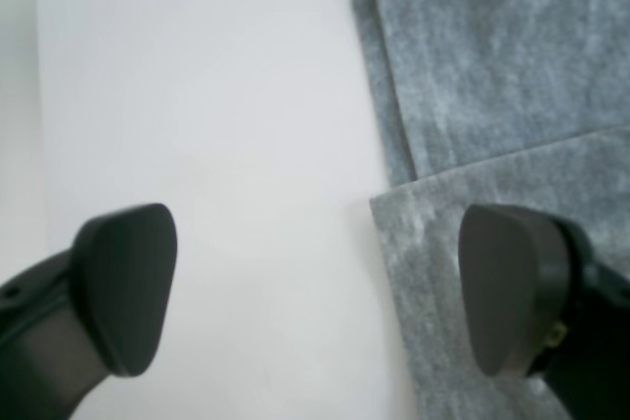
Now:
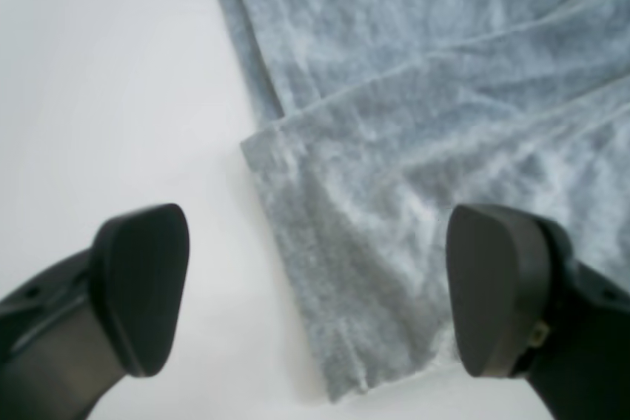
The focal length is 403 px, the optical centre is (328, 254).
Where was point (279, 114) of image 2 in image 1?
[411, 174]
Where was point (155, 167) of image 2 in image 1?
[279, 209]
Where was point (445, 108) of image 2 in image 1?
[599, 194]
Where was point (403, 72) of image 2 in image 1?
[555, 152]
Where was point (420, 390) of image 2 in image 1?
out of view
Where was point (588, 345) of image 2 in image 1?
on the gripper
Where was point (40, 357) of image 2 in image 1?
on the gripper
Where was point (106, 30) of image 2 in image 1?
[243, 66]
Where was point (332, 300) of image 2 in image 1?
[446, 372]
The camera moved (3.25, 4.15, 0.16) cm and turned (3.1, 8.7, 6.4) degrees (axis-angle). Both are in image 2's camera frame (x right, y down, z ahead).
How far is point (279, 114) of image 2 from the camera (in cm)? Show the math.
Same point in image 1: (411, 174)
Lens distortion: small
Corrected for the turn = (411, 174) rotated by (-3.1, -8.7, -6.4) degrees = (340, 193)
Shift in y = 193 − 114 = 79 px
Pixels from centre = 193 − 254 = -61 px
Depth = (focal length × move down − pixels from centre × move ahead) / shift = (403 × 4.15 − (-61) × 0.16) / 79 = (1672.45 − (-9.76)) / 79 = 1682.21 / 79 = 21.3 cm
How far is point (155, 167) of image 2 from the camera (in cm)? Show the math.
Same point in image 1: (279, 209)
Lens distortion: small
Corrected for the turn = (279, 209) rotated by (-3.1, -8.7, -6.4) degrees = (212, 239)
Shift in y = 239 − 167 = 72 px
Pixels from centre = 239 − 254 = -15 px
Depth = (focal length × move down − pixels from centre × move ahead) / shift = (403 × 4.15 − (-15) × 0.16) / 72 = (1672.45 − (-2.4)) / 72 = 1674.85 / 72 = 23.3 cm
